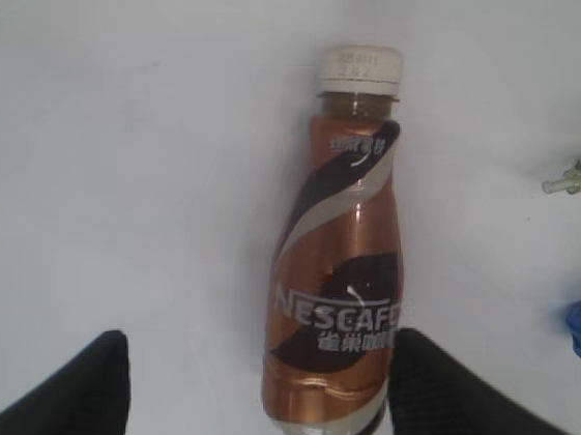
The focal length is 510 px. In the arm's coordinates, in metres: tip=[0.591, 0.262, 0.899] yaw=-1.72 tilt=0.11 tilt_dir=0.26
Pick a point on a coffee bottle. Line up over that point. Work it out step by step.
Coffee bottle: at (336, 285)
Going straight down, the gripper lands at: (268, 223)
Offset right in the image ≈ 0.028 m
Offset up in the image ≈ -0.011 m
Image right, in the arm's axes = (cos(yaw), sin(yaw)) = (cos(-1.72), sin(-1.72)) = (-0.149, -0.989)
Image up, in the arm's axes = (-sin(yaw), cos(yaw)) = (0.989, -0.149)
Move = offset right * image right + offset up * image up = 0.028 * (-0.149, -0.989) + (-0.011) * (0.989, -0.149) = (-0.015, -0.026) m
Goal = tip + move = (0.591, 0.262) + (-0.015, -0.026) = (0.576, 0.236) m
Distance to move = sqrt((-0.015)^2 + (-0.026)^2) = 0.030 m
Lined up to begin with (within 0.02 m)? 0.030 >= 0.02, so no
